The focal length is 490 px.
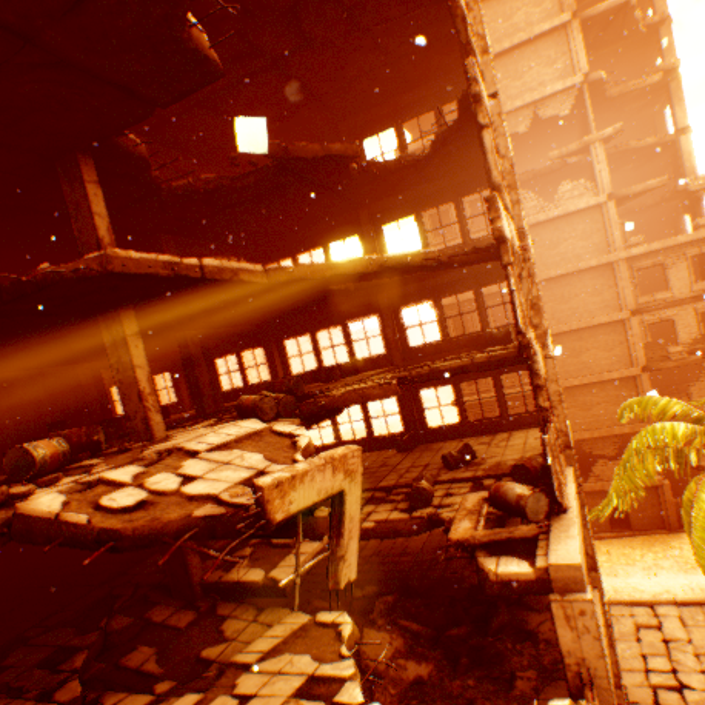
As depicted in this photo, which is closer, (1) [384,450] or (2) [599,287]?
(1) [384,450]

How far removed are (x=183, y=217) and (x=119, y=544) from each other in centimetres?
1135

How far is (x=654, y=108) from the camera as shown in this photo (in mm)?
33524

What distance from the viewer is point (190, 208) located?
45.1 ft

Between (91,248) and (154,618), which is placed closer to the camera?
(154,618)

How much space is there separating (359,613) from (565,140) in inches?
1374

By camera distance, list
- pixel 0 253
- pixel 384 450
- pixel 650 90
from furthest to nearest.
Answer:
pixel 650 90, pixel 384 450, pixel 0 253

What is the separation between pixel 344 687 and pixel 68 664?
4870mm

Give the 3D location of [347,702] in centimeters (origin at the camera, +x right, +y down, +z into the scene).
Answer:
(-7, 420, 556)

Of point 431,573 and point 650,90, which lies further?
point 650,90

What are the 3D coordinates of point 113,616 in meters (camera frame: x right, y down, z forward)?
(-4.65, 5.15, 9.13)

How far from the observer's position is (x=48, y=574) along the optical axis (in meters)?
12.4

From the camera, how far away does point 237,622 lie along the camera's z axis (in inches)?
343

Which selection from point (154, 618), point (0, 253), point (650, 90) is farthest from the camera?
point (650, 90)

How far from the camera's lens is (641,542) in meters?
26.4

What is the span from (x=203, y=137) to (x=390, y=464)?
12.1 m

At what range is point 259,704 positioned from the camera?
5822 millimetres

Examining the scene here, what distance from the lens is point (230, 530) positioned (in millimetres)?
5235

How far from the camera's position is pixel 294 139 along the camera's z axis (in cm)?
1807

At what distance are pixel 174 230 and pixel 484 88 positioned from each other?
9.46m

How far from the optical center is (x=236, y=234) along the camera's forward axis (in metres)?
17.2

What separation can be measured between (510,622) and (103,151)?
12765 millimetres

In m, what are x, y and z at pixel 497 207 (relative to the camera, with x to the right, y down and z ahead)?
(2.30, -2.27, 8.04)
